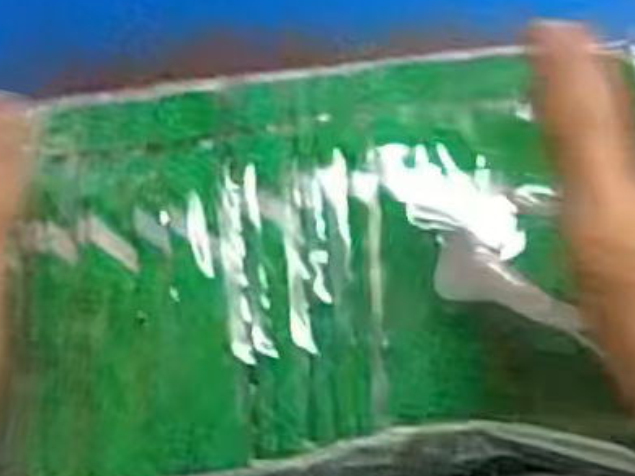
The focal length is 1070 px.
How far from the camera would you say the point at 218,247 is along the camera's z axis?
13.71 inches

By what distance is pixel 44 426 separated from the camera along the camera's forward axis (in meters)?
0.348

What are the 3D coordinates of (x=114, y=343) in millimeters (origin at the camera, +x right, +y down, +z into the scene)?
(-62, 33, 347)

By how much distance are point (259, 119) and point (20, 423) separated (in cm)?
12.3

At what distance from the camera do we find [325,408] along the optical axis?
333 mm

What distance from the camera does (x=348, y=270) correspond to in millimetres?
342

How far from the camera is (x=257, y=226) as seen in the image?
35.0cm

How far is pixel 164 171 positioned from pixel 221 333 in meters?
0.058

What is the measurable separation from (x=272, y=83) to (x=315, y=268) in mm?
73

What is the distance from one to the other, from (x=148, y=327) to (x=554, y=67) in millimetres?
151

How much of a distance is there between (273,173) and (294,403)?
7.6 centimetres

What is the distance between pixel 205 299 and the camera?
34.5cm

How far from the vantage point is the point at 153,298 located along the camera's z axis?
0.348 m

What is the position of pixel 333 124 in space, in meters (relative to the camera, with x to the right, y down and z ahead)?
(0.006, -0.038, 0.362)

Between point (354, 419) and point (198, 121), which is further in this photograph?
point (198, 121)

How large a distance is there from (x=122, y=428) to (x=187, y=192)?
7.6 cm

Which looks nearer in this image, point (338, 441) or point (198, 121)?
point (338, 441)

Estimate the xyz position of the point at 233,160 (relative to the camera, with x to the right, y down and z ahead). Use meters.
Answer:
(-0.027, -0.026, 0.359)

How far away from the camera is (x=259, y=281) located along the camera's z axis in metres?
0.344

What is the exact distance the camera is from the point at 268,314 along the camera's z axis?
0.341 meters
